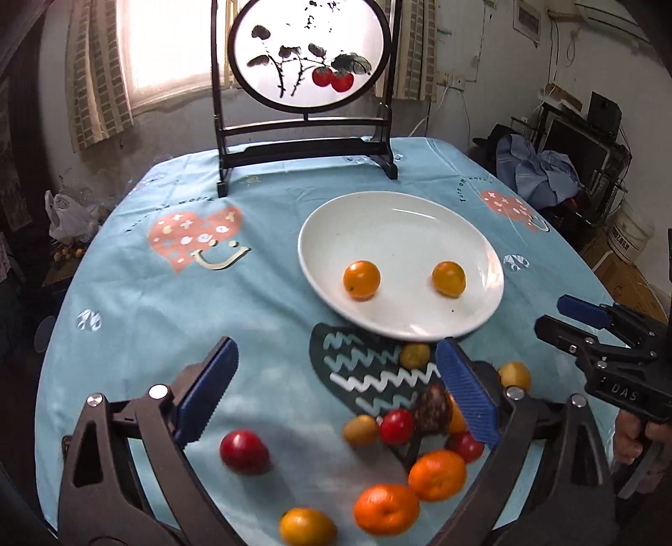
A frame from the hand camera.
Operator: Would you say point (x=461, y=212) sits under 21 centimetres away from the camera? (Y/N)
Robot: N
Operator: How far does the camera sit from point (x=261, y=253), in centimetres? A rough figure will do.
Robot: 32
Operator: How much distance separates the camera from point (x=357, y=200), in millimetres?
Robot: 375
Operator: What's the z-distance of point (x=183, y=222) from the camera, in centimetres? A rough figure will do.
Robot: 35
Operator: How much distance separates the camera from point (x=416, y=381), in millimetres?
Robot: 214
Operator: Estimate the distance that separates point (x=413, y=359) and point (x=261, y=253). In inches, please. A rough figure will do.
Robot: 9
